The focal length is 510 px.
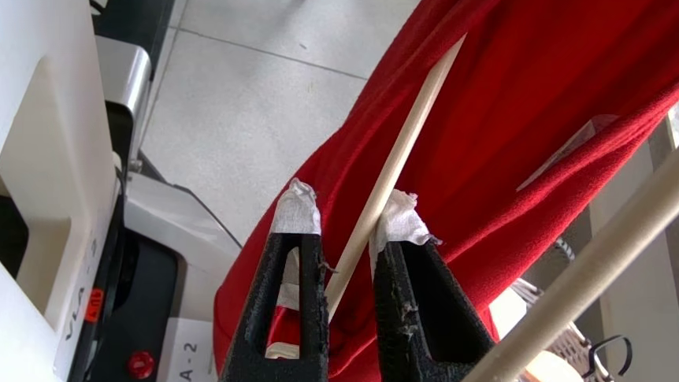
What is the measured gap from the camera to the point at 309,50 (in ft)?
3.676

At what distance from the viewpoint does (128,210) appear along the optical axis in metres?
0.580

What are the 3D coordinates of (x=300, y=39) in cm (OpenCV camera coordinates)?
(-8.6, -33.1, 113.2)

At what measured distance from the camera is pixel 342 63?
3.720ft

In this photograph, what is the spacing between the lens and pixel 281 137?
3.269ft

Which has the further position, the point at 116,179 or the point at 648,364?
the point at 648,364

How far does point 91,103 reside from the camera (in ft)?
0.728

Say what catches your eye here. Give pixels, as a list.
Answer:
- garment (504, 96)

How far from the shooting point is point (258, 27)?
3.650 ft

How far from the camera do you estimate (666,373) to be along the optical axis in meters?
0.762

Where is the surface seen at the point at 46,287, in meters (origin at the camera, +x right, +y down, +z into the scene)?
(-0.154, 0.050, 0.254)

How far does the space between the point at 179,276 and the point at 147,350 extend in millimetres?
88

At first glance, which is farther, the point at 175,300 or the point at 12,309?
the point at 175,300

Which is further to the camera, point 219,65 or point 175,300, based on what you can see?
point 219,65

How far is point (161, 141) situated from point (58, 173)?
0.725 m

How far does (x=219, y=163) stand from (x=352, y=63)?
1.308ft

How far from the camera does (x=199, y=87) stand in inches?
39.22

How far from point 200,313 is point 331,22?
835mm
